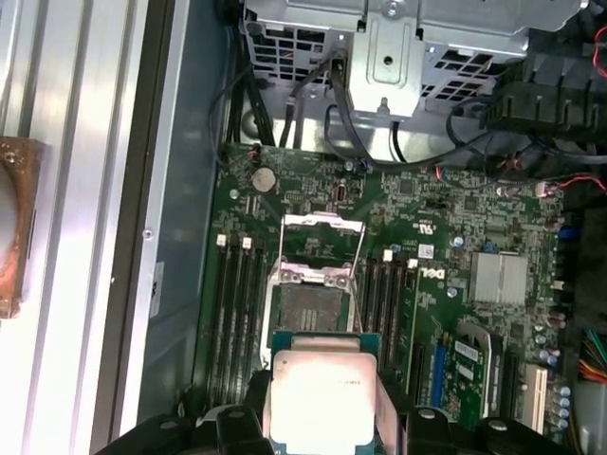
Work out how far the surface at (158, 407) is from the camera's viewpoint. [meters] 0.239 meters
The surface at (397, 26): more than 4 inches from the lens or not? yep
